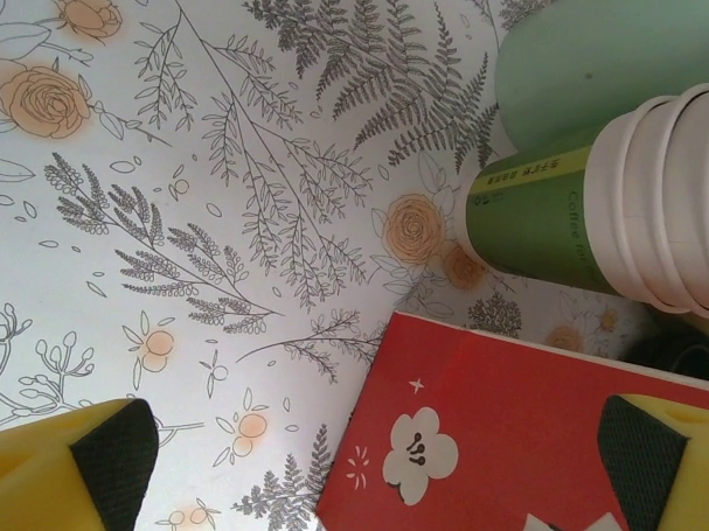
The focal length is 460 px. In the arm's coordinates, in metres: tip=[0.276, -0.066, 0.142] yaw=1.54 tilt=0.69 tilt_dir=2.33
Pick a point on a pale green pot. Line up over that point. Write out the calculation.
Pale green pot: pixel (609, 53)
Spot straight below the gripper: (230, 332)
Offset right in the picture ≈ 0.160 m
Offset up in the picture ≈ 0.130 m
Picture right, in the arm's axes = (cos(yaw), sin(yaw)) = (cos(1.54), sin(1.54)) = (0.031, 1.000)
Picture up, in the arm's axes = (-sin(yaw), cos(yaw)) = (-1.000, 0.031)
Move = offset right · picture right + offset up · picture up = 0.160 · (0.031, 1.000) + 0.130 · (-1.000, 0.031) = (-0.125, 0.164) m
Target = tip + move = (0.276, -0.066) + (-0.125, 0.164) = (0.151, 0.098) m
Length of the move = √((-0.125)² + 0.164²) = 0.206 m
Lined up before the move (within 0.02 m)? 0.206 ≥ 0.02, so no
